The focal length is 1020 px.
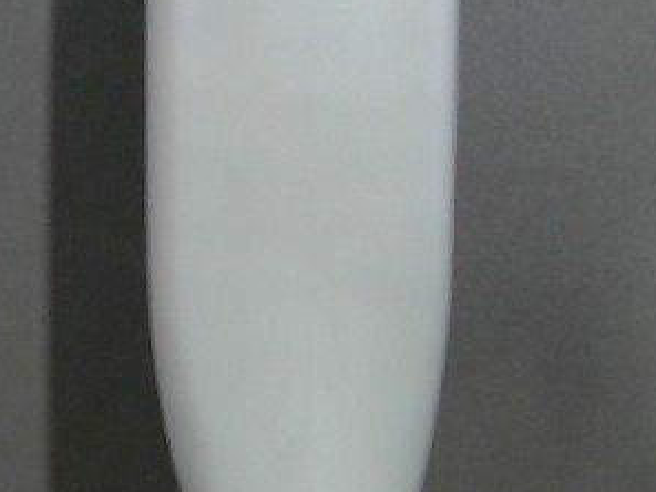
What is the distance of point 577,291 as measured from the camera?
19.6 cm

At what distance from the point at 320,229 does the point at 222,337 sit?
0.018 m

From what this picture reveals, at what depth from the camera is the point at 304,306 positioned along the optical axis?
12.3 centimetres

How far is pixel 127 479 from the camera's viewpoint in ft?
0.599

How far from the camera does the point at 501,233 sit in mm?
194

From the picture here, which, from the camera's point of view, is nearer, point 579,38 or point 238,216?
point 238,216

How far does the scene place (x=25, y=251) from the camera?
18.2cm

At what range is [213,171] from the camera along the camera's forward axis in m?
0.123

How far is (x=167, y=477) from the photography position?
0.184 m

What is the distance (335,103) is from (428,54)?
0.047ft

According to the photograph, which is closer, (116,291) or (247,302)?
(247,302)

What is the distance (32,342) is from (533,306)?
9.2 cm

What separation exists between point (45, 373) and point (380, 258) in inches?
3.25

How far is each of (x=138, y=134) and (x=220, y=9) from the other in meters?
0.066

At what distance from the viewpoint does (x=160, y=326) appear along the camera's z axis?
124 millimetres

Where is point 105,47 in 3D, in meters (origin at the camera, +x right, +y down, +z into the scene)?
(-0.041, -0.037, 0.186)

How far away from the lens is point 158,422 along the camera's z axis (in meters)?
0.184

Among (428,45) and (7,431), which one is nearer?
(428,45)

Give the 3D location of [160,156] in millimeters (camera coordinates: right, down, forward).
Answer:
(-20, -11, 124)

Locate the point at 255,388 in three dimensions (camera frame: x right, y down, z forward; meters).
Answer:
(-0.009, 0.017, 0.122)
